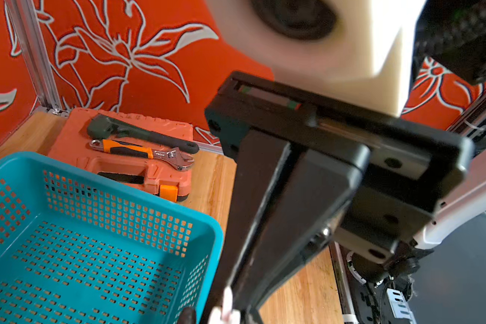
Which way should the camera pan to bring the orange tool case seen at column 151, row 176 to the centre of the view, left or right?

left

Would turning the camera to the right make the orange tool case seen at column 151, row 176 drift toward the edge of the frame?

yes

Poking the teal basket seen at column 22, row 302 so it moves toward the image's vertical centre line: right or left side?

left

